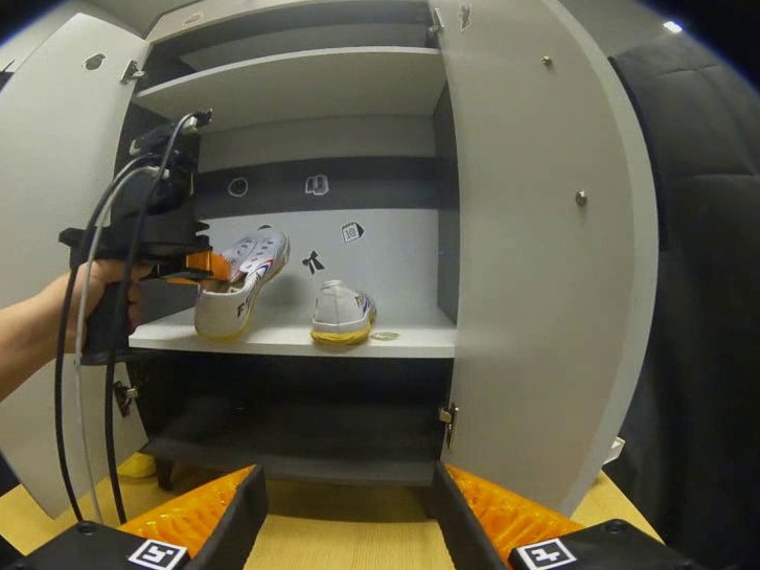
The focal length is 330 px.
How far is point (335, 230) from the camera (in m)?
0.61
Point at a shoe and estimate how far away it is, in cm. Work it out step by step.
Position in the image: (346, 309)
Edges: (315, 309), (375, 318)
Size in pixels = sqrt((375 - 315)**2 + (318 - 309)**2) = 61 px
Real size ~ 7.0 cm
Distance = focal length * real size / size in pixels = 330 * 7.0 / 61 = 37.9 cm
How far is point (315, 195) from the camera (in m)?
0.59
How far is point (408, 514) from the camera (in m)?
0.46
